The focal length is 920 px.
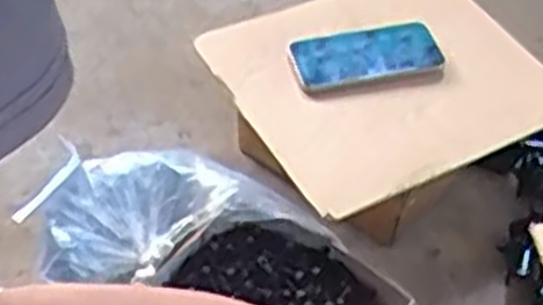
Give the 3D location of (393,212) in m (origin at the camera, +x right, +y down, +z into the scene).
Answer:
(0.111, 0.055, 0.828)

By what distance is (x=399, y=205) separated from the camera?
825mm

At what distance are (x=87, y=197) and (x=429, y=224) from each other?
0.329 metres

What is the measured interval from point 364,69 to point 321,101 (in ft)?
0.228

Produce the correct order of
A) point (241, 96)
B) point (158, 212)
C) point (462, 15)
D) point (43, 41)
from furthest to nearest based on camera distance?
point (462, 15), point (241, 96), point (158, 212), point (43, 41)

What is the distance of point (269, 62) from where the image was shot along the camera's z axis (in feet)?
2.980

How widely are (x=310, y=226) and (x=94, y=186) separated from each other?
186 millimetres

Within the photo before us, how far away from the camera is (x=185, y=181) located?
795 mm

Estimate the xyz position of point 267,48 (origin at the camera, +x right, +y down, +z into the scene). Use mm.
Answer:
(-4, -104, 921)

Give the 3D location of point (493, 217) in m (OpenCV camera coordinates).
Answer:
(0.217, 0.063, 0.882)

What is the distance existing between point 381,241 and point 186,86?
0.301 meters

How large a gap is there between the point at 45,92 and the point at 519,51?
0.654 metres

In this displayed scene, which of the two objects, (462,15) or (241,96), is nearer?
(241,96)

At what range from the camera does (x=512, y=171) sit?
94.8 cm

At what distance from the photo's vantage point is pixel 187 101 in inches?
39.82

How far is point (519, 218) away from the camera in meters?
0.899

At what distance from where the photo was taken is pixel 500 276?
0.843m

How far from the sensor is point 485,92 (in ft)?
2.932

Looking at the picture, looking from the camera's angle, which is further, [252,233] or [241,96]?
[241,96]

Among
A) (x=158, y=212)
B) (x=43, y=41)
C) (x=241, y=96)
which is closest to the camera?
(x=43, y=41)

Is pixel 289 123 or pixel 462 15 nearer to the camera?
pixel 289 123

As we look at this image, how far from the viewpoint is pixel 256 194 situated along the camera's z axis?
0.806m

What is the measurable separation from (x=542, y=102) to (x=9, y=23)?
639 mm
